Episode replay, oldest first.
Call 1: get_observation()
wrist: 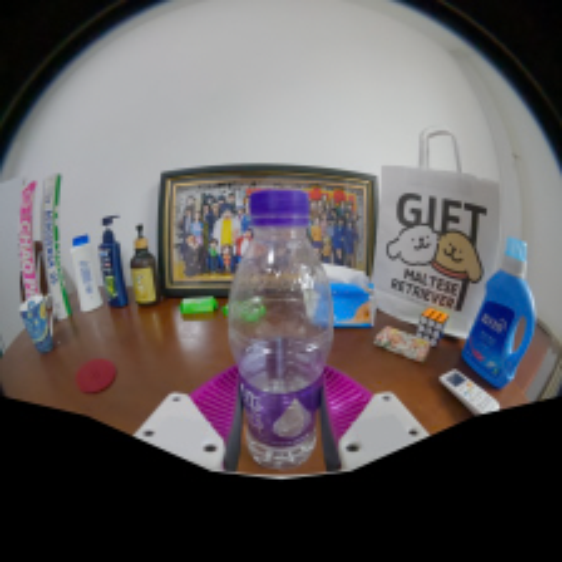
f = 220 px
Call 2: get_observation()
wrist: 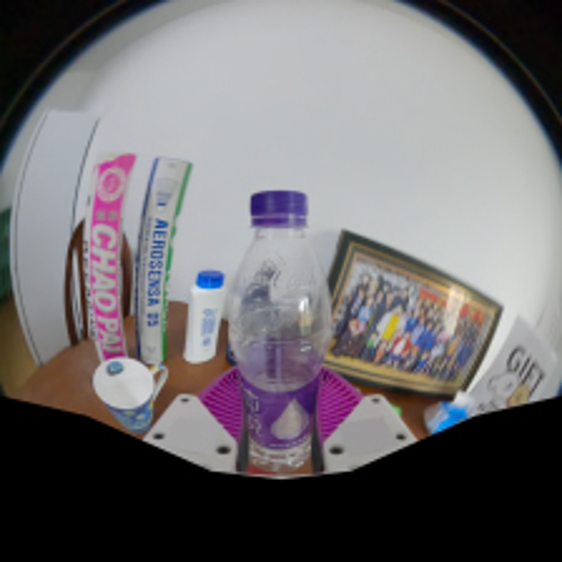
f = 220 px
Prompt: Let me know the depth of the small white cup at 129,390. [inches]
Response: 9.3 inches.

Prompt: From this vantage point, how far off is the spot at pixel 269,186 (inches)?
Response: 20.2 inches.

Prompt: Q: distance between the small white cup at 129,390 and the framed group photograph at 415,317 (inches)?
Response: 24.2 inches.

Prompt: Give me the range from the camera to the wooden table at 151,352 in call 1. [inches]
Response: 12.4 inches.

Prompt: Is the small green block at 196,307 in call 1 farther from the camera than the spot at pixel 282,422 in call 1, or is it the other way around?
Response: The small green block at 196,307 in call 1.

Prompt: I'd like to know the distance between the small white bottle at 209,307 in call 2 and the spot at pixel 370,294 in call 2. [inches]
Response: 13.8 inches.

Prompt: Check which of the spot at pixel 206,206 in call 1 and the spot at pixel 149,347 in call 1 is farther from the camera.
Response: The spot at pixel 206,206 in call 1.

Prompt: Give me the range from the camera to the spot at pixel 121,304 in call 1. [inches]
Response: 18.0 inches.

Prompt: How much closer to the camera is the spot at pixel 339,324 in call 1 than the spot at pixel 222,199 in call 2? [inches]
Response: 4.5 inches.

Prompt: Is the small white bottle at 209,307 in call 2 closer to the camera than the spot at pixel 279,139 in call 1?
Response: Yes.

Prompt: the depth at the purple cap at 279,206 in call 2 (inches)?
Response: 3.7 inches.

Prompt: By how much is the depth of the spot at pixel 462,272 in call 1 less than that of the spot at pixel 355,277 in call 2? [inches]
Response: 6.4 inches.

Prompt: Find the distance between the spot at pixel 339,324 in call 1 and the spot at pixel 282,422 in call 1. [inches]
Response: 13.4 inches.

